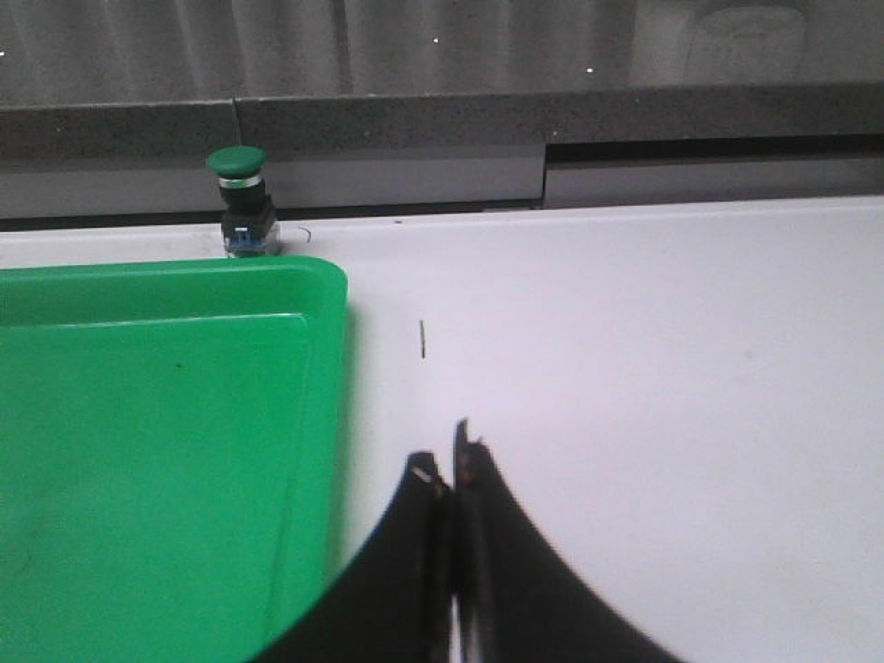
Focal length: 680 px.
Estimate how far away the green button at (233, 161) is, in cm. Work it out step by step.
Physical size ≈ 3.6 cm
Endpoints: (208, 164), (265, 159)
Size in the image = √((265 − 208)² + (164 − 159)²) = 57 px
Distance = focal length × physical size ÷ size in the image = 680 × 3.6 ÷ 57 = 42.9 cm
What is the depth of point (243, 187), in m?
0.442
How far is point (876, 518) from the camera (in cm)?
28.8
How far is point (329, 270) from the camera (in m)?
0.410
